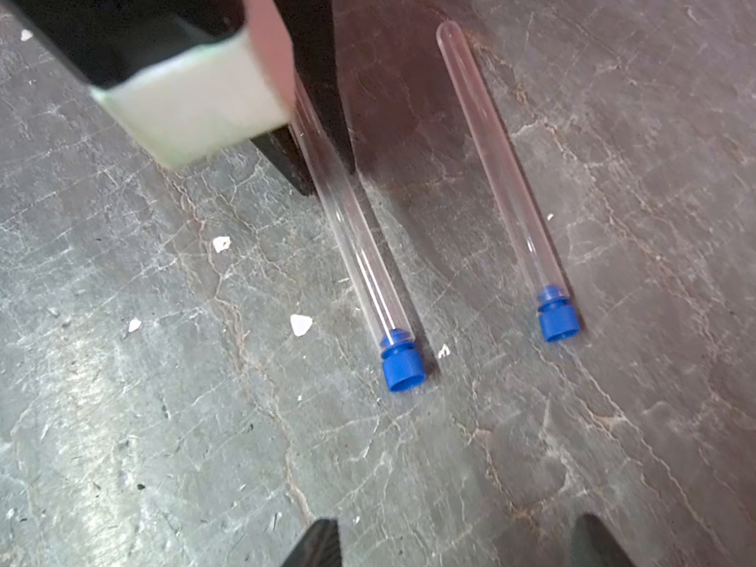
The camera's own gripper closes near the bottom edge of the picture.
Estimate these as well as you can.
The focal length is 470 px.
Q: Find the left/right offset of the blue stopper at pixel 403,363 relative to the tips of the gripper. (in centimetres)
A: Left 2cm
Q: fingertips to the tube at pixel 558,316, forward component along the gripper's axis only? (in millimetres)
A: 106mm
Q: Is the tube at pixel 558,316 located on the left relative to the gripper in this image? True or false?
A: False
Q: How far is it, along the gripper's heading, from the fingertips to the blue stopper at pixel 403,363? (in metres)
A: 0.09m
